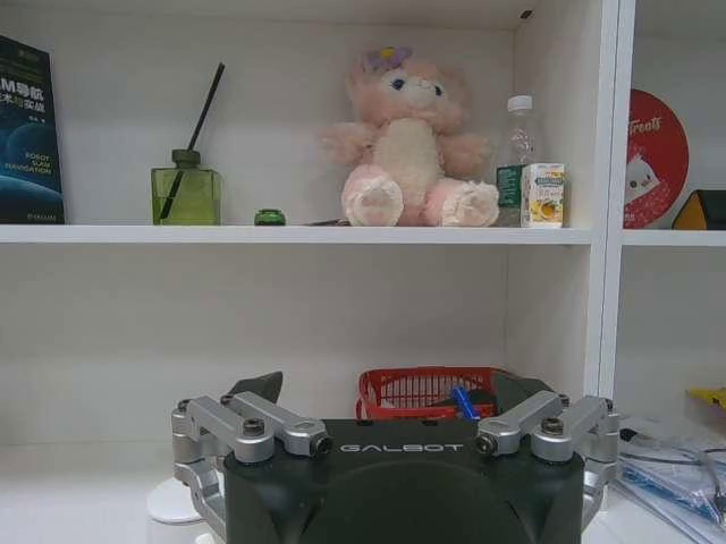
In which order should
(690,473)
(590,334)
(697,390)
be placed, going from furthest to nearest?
(697,390) > (690,473) > (590,334)

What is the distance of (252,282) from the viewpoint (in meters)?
0.720

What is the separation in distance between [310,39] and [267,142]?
0.173m

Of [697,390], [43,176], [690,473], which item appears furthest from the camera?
[697,390]

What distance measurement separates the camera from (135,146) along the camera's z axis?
685 mm

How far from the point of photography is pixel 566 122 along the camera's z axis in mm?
564

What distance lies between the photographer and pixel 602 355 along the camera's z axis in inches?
20.71

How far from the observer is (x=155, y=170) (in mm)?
652

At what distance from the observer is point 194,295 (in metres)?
0.715

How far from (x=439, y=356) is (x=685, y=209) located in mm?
462

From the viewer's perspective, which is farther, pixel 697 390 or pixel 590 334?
pixel 697 390

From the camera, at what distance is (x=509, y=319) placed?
74.6cm

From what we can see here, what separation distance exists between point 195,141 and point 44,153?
0.214m

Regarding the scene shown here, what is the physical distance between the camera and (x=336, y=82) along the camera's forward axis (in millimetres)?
701

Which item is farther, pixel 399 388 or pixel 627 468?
pixel 399 388

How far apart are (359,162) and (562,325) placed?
0.349m

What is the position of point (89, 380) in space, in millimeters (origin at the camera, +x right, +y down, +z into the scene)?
(-443, 163, 714)

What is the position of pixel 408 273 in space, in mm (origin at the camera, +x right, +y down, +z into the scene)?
(73, -9, 740)

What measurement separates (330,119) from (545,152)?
12.85 inches

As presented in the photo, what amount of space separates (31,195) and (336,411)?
558 mm

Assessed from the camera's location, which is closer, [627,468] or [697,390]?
[627,468]

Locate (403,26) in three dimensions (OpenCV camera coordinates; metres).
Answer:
(0.061, -0.398, 0.698)

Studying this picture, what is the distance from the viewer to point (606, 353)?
0.526 m
